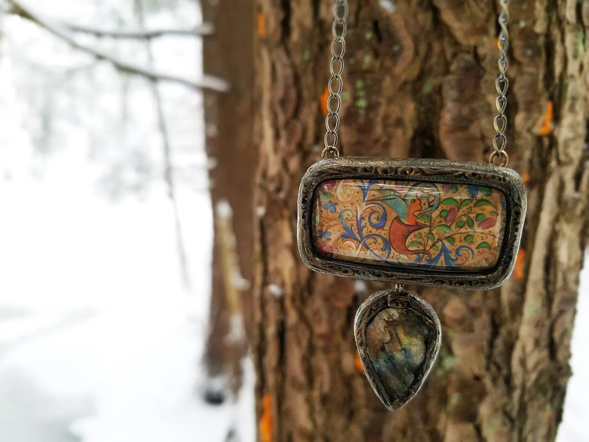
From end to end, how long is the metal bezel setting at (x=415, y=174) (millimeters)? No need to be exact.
45 mm

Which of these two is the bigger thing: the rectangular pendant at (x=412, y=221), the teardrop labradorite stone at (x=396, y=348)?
the rectangular pendant

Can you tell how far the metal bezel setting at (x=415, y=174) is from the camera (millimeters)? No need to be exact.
104 mm

